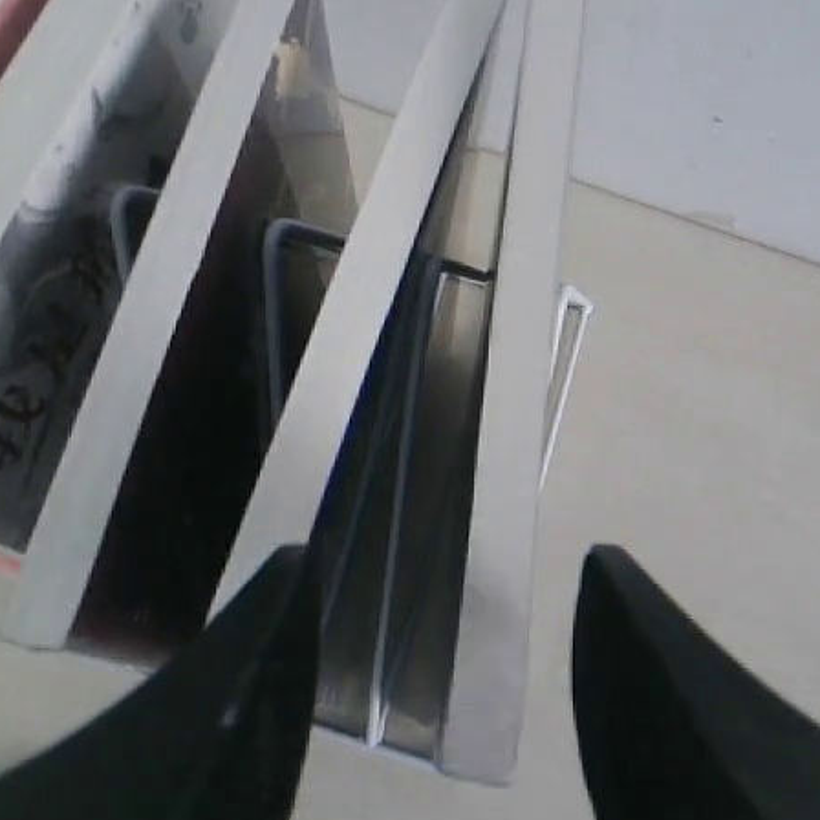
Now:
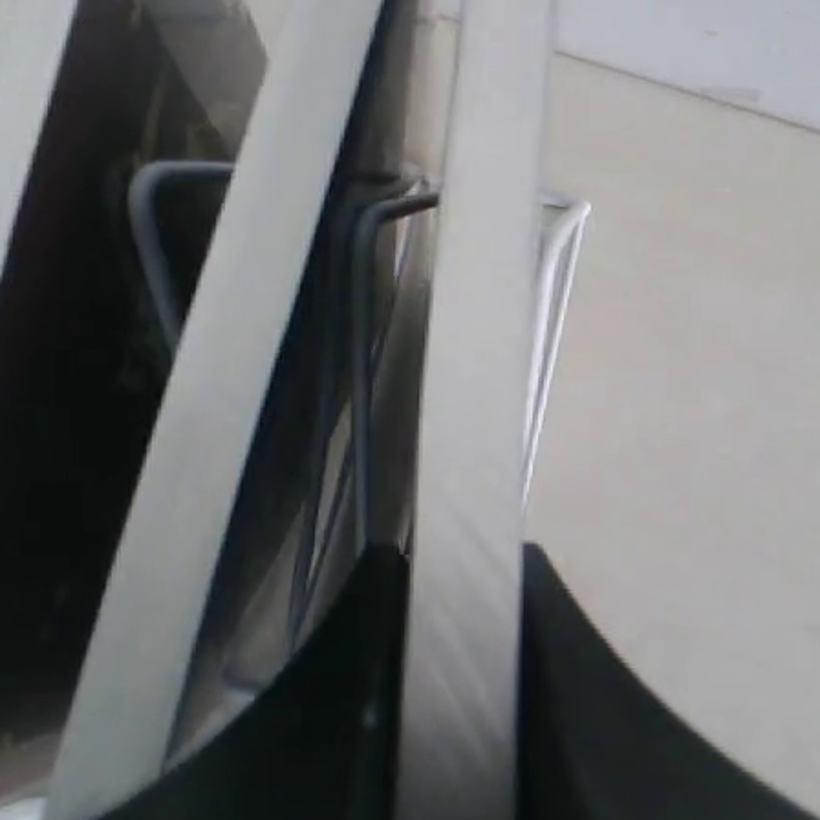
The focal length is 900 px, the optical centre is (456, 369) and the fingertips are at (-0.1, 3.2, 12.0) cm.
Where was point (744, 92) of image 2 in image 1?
[722, 217]
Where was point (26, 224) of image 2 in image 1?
[207, 264]
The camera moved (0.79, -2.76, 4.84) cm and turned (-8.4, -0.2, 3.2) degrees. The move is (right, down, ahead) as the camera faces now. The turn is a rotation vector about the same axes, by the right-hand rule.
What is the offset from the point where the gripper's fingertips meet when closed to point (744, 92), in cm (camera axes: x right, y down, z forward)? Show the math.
In image 1: (722, 217)
Lens distortion: small
With the camera's turn undone = (722, 217) rotated by (8.4, 0.2, -3.2) degrees = (723, 61)
Disparity in y = 61 - 92 = -31 px
Pixels from centre = 61 - 369 = -308 px
Depth = (focal length * move down - pixels from centre * move ahead) / disparity = (900 * (-2.76) - (-308) * 4.84) / (-31) = (-2484 - (-1490.72)) / (-31) = -993.28 / (-31) = 32.0 cm
Right of the camera ~ 10.1 cm
Down from the camera ~ -9.7 cm
Offset = (right, down, depth) - fingertips = (10.1, -9.7, 32.0) - (-0.1, 3.2, 12.0) = (10.2, -12.9, 20.0) cm
Would closing now pinch that exact spot? no
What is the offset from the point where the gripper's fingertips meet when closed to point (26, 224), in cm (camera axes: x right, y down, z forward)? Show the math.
In image 1: (207, 264)
Lens distortion: small
With the camera's turn undone = (207, 264) rotated by (8.4, 0.2, -3.2) degrees = (194, 142)
Disparity in x = 194 - 26 = 168 px
Pixels from centre = 194 - 456 = -262 px
Depth = (focal length * move right - pixels from centre * move ahead) / disparity = (900 * 0.79 - (-262) * 4.84) / 168 = (711 - (-1268.08)) / 168 = 1979.08 / 168 = 11.8 cm
Right of the camera = (x - centre x) * depth / focal length = (26 - 456) * 11.8 / 900 = -5.6 cm
Down from the camera = (y - centre y) * depth / focal length = (224 - 369) * 11.8 / 900 = -1.9 cm
Offset = (right, down, depth) - fingertips = (-5.6, -1.9, 11.8) - (-0.1, 3.2, 12.0) = (-5.5, -5.1, -0.2) cm
Would closing now pinch that exact spot? no
